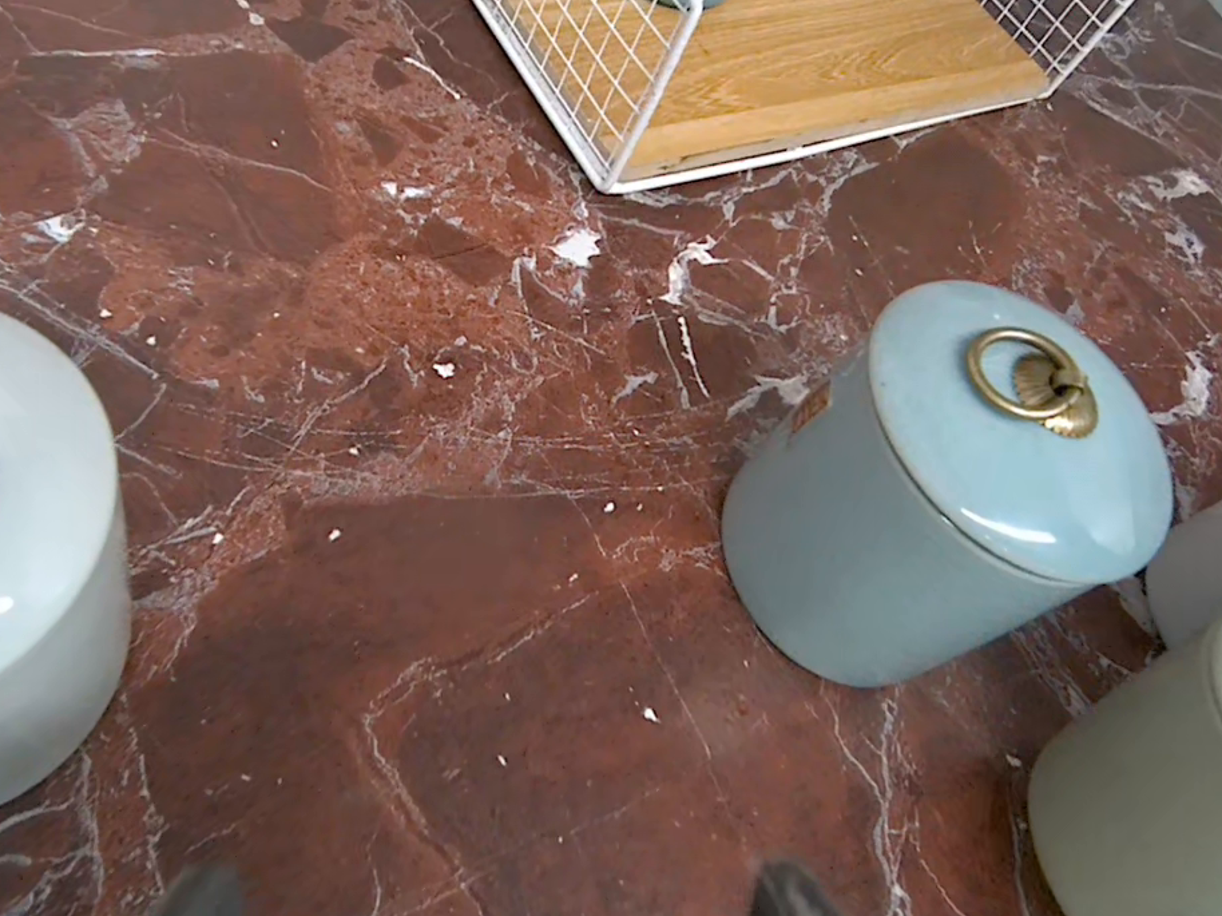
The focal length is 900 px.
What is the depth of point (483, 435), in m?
0.278
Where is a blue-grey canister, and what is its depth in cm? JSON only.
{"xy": [957, 484], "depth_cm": 20.4}
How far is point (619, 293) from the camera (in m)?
0.324
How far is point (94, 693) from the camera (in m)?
0.188
